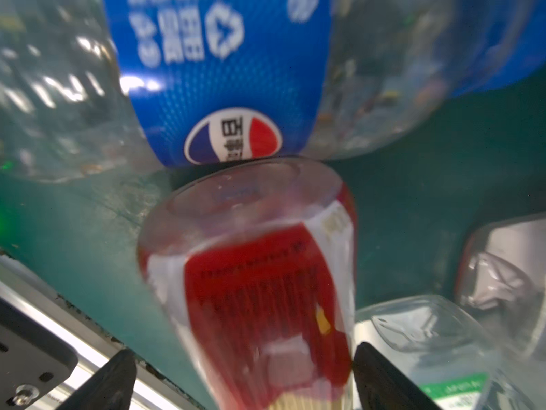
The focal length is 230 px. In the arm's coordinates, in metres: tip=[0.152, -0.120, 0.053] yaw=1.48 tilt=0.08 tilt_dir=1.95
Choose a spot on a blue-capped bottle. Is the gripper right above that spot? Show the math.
Blue-capped bottle: at (99, 86)
Going straight down, the gripper lands at: (231, 280)
Offset right in the picture ≈ -0.028 m
Offset up in the picture ≈ 0.091 m
Picture right, in the arm's axes = (cos(yaw), sin(yaw)) = (cos(1.48), sin(1.48)) = (0.091, 0.996)
Picture up, in the arm's axes = (-sin(yaw), cos(yaw)) = (-0.996, 0.091)
Move = offset right × picture right + offset up × picture up = -0.028 × (0.091, 0.996) + 0.091 × (-0.996, 0.091) = (-0.093, -0.020) m
Goal = tip + move = (0.152, -0.120) + (-0.093, -0.020) = (0.059, -0.140) m
Distance to move = √((-0.093)² + (-0.020)²) = 0.095 m
Lined up (within 0.02 m)? 0.095 ≥ 0.02, so no
